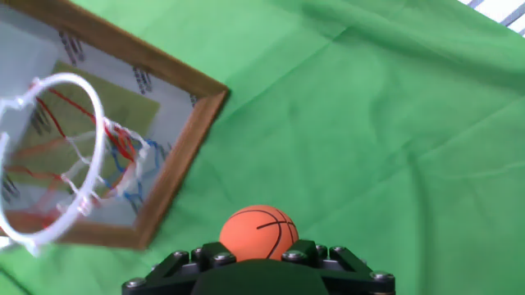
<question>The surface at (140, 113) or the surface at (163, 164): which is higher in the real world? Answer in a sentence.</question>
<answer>The surface at (140, 113) is higher.</answer>
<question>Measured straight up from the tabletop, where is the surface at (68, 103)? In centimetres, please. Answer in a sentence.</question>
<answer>Its height is 15.5cm.</answer>
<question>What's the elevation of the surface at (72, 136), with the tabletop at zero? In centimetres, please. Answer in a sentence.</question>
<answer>Its height is 13.8cm.</answer>
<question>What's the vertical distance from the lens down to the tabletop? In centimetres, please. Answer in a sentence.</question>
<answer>It's 47.1cm up.</answer>
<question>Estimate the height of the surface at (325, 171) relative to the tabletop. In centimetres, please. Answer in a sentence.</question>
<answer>Its height is 0.0cm.</answer>
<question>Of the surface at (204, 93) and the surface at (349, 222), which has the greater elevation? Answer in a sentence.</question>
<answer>It's the surface at (204, 93).</answer>
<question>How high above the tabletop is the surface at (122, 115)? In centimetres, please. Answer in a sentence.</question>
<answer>Its height is 10.0cm.</answer>
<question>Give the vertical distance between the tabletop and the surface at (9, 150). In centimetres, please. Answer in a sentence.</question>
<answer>Its height is 18.5cm.</answer>
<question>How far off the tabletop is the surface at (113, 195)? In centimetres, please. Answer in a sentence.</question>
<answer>It's 6.9cm up.</answer>
